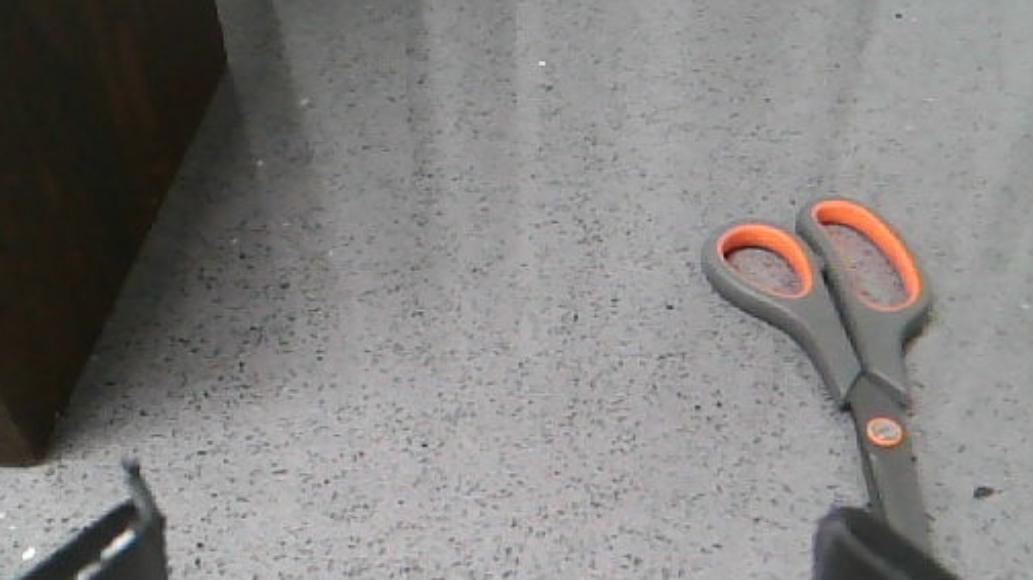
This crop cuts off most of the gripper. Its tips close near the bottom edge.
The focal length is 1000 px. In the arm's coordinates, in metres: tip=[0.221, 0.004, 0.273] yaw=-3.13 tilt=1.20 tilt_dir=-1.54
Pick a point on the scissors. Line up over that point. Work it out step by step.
Scissors: at (853, 337)
Spot straight below the gripper: below the image
Error right in the image: about 0.114 m
Error up in the image: about 0.186 m
Image right, in the arm's axes = (cos(yaw), sin(yaw)) = (cos(-3.13), sin(-3.13)) = (-1.000, -0.012)
Image up, in the arm's axes = (-sin(yaw), cos(yaw)) = (0.012, -1.000)
Move = error right * image right + error up * image up = 0.114 * (-1.000, -0.012) + 0.186 * (0.012, -1.000) = (-0.112, -0.187) m
Target = tip + move = (0.221, 0.004) + (-0.112, -0.187) = (0.109, -0.183) m
Distance to move = sqrt((-0.112)^2 + (-0.187)^2) = 0.218 m
Lined up already (within 0.02 m)? 0.218 >= 0.02, so no
